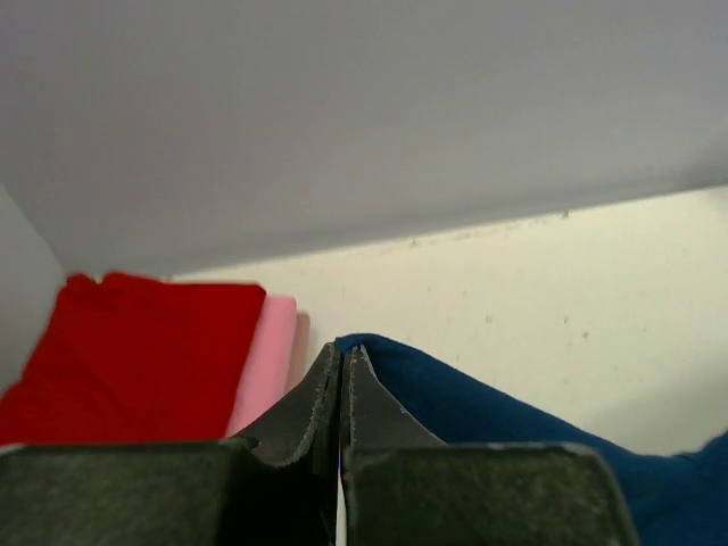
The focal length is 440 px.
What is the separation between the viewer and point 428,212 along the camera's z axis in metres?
0.630

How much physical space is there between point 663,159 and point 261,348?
0.646m

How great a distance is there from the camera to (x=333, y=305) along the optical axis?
0.538m

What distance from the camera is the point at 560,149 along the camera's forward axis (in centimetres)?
60.4

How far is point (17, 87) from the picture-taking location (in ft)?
1.350

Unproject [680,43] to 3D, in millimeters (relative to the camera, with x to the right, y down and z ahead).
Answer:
(375, -282, 532)

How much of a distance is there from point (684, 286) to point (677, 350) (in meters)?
0.110

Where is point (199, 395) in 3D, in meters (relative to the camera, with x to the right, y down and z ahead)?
(-0.136, 0.093, 0.348)

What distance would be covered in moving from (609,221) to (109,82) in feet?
2.101

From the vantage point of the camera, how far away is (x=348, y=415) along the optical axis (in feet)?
0.288

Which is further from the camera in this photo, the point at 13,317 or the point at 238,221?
the point at 238,221

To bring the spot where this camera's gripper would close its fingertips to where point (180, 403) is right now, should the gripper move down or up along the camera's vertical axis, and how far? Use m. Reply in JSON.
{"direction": "down", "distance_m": 0.074}

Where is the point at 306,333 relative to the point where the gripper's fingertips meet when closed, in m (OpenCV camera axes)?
(-0.060, 0.036, 0.322)

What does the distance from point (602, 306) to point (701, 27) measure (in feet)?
1.154

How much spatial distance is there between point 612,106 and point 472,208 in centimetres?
22.0

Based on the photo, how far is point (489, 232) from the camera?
622mm

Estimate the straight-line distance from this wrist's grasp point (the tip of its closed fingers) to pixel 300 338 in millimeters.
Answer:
320

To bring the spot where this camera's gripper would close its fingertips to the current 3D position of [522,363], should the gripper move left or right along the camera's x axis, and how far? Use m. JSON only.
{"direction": "right", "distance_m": 0.171}

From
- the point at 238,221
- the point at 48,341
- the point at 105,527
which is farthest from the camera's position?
the point at 238,221

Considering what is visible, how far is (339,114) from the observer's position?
1.638ft

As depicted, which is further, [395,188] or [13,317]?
[395,188]

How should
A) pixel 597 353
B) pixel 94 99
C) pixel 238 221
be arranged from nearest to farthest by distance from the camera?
pixel 94 99
pixel 597 353
pixel 238 221

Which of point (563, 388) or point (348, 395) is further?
point (563, 388)

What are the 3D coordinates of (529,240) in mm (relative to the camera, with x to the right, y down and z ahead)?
(218, -50, 610)

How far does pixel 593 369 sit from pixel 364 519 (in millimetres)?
503

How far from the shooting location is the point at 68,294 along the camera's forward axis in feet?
1.344

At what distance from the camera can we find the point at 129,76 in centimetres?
42.5
